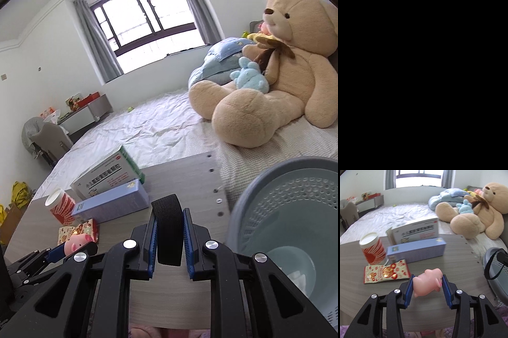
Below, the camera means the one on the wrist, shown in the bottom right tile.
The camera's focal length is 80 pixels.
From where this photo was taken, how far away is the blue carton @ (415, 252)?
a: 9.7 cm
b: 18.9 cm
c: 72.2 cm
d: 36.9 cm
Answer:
b
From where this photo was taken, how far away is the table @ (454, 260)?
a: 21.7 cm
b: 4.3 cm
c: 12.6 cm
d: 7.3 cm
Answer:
a
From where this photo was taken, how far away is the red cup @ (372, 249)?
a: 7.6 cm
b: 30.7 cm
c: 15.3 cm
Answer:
c
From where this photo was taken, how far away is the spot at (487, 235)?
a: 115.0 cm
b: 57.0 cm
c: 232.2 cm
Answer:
b
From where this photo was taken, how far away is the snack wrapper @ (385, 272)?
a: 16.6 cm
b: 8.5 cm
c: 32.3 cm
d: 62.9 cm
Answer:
a
